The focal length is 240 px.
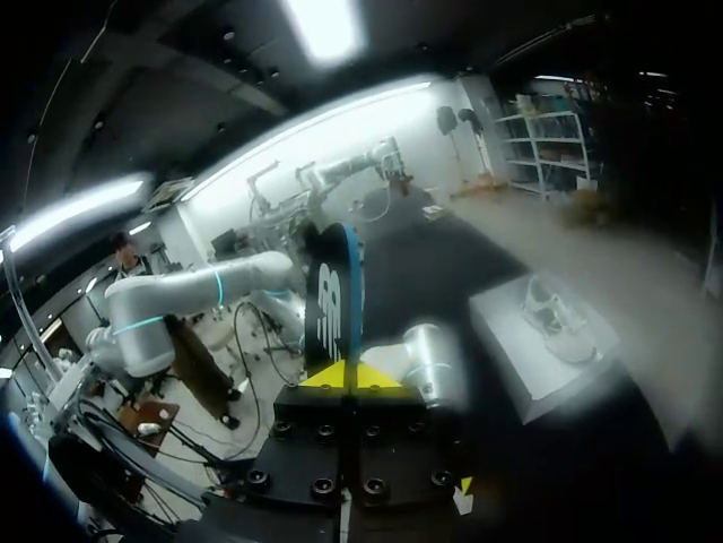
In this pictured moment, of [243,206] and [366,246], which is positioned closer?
[366,246]

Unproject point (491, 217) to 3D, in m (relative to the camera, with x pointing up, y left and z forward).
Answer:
(0.852, -2.090, 3.114)

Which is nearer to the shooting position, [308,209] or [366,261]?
[366,261]

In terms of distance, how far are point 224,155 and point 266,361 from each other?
13.359 ft

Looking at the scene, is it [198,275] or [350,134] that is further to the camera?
[350,134]

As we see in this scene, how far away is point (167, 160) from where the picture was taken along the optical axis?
3.216 m

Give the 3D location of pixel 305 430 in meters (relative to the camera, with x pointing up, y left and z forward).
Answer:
(-0.053, 0.016, 0.067)

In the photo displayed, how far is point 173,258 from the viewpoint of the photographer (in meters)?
4.297

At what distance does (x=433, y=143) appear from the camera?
3723 millimetres

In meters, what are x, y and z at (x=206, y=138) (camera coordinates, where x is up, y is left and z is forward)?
(2.660, 2.906, 3.465)

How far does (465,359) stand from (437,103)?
459.2 centimetres

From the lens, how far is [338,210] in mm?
4183

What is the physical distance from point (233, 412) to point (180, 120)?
4123 mm

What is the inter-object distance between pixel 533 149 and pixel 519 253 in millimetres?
2137

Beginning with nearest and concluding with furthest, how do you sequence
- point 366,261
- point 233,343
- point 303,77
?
point 366,261
point 233,343
point 303,77

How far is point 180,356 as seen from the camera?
4.732 ft

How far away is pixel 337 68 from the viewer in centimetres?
307.8

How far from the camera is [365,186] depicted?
4062 mm

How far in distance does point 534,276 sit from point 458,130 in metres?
4.269

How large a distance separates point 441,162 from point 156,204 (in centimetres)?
554.9

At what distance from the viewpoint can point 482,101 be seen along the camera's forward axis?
3.203 m

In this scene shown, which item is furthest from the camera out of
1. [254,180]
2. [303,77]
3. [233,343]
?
[303,77]

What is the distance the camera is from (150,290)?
0.329 meters
